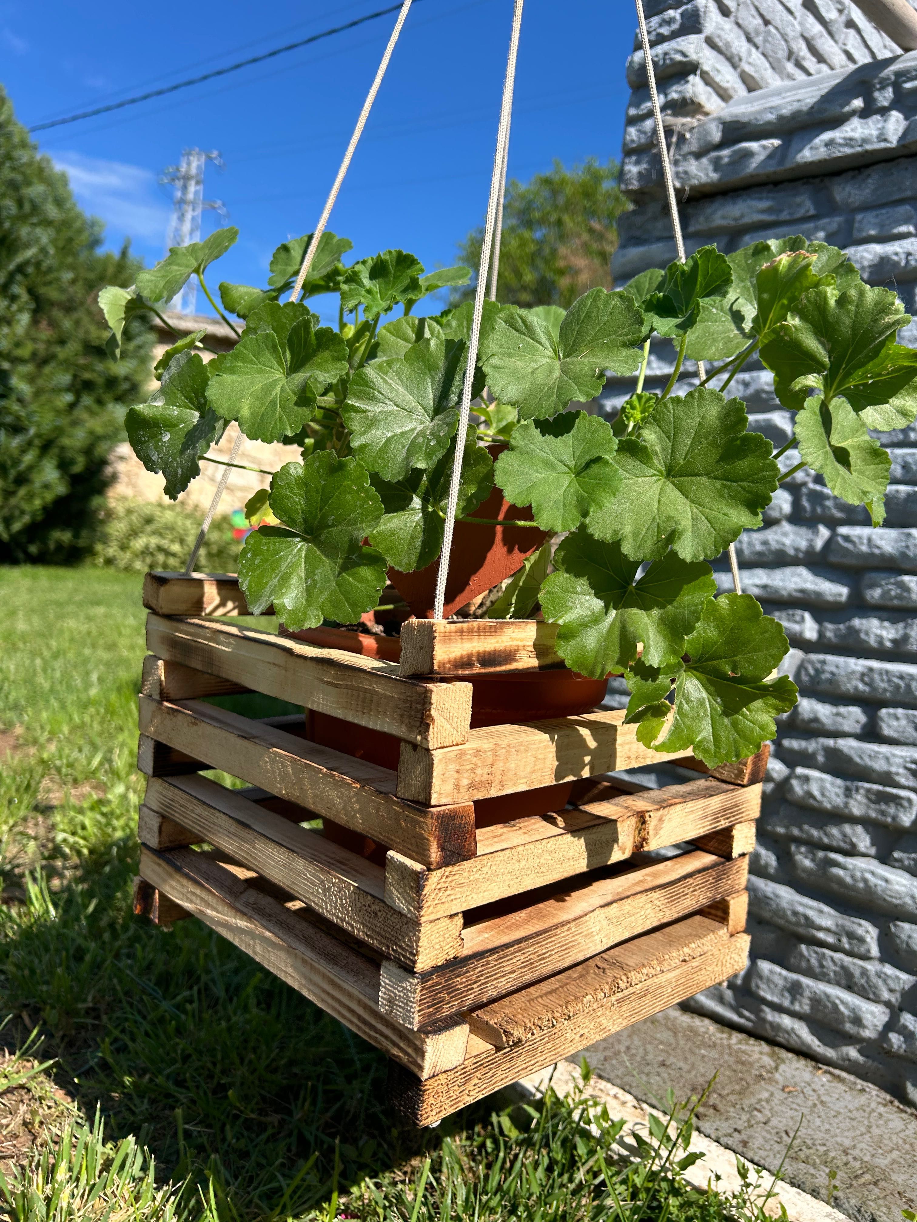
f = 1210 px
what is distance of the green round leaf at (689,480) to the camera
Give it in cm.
Roughly 65.0 centimetres.
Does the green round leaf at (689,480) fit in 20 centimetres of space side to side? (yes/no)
Yes
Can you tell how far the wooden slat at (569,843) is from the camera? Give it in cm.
It's 69.2 centimetres away.
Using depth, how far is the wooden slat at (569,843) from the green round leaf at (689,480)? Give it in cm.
Roughly 21.6 centimetres in a straight line.
